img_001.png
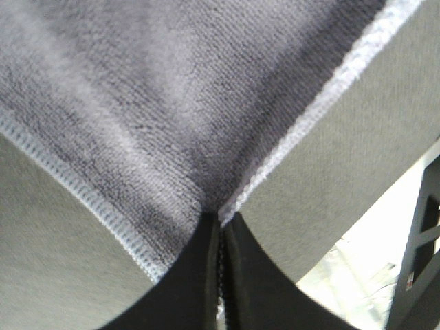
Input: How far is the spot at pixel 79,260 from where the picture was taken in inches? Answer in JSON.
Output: {"value_in": 7.8}
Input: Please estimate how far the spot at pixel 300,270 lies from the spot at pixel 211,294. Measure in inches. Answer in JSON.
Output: {"value_in": 7.4}
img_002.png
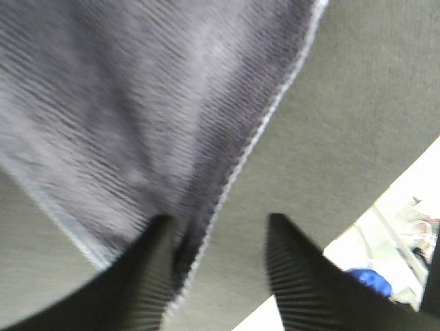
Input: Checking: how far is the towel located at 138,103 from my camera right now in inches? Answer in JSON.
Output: {"value_in": 4.7}
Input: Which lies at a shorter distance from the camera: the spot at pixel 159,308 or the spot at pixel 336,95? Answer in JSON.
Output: {"value": "spot at pixel 159,308"}
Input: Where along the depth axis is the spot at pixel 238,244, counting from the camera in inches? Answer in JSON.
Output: {"value_in": 7.9}
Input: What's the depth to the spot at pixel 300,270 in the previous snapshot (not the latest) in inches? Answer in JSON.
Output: {"value_in": 9.6}
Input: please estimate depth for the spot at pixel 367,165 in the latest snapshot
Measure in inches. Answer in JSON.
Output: {"value_in": 7.0}
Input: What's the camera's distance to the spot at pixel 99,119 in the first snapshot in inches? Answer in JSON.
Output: {"value_in": 5.2}
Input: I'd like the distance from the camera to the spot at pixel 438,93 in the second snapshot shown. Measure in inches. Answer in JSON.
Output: {"value_in": 6.1}
